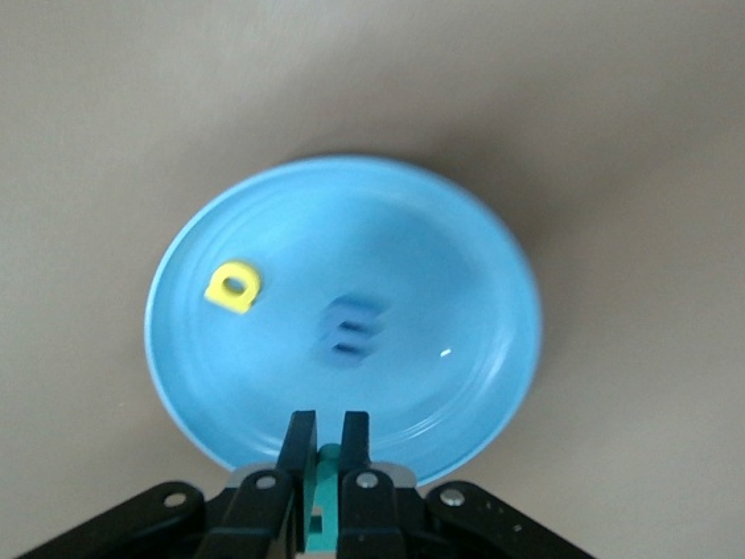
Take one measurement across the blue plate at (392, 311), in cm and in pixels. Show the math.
Actual size ≈ 19.2 cm
Edge pixels: (148, 301), (539, 331)
Size in pixels = √((539 - 148)² + (331 - 301)²) = 392 px
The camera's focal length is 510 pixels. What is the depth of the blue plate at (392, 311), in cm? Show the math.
Distance = focal length · actual size / size in pixels = 510 · 19.2 / 392 = 25.0 cm
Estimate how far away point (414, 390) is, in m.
0.288
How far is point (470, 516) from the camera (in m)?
0.103
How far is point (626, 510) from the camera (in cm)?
33.2
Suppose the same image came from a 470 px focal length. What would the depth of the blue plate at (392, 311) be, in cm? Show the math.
Distance = focal length · actual size / size in pixels = 470 · 19.2 / 392 = 23.0 cm
